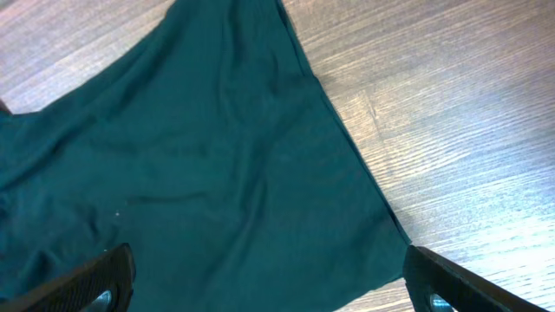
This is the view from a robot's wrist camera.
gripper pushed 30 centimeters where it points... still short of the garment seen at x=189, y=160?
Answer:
no
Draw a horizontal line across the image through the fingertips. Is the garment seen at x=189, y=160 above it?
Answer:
yes
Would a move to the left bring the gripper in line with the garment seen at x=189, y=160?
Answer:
yes
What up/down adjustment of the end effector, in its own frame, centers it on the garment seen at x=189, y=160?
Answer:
7.0 centimeters down
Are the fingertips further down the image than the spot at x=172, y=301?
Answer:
no
